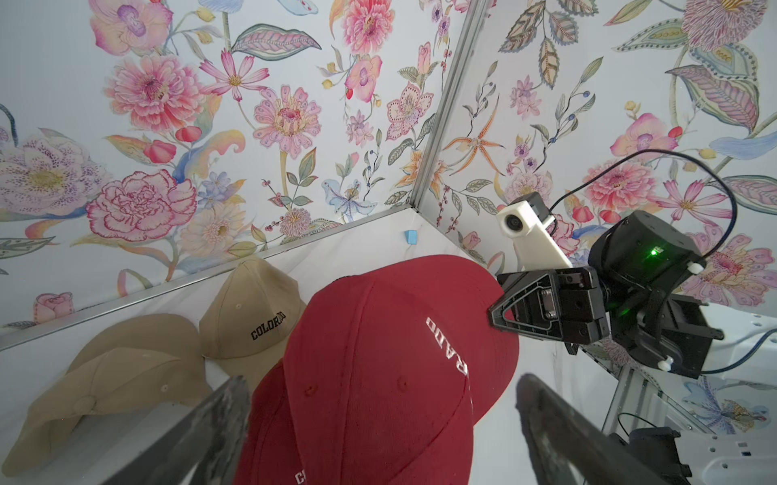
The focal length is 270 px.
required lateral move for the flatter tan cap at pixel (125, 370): left
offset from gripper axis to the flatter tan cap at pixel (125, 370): 0.326 m to the left, 0.207 m down
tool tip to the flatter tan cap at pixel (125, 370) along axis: 0.172 m
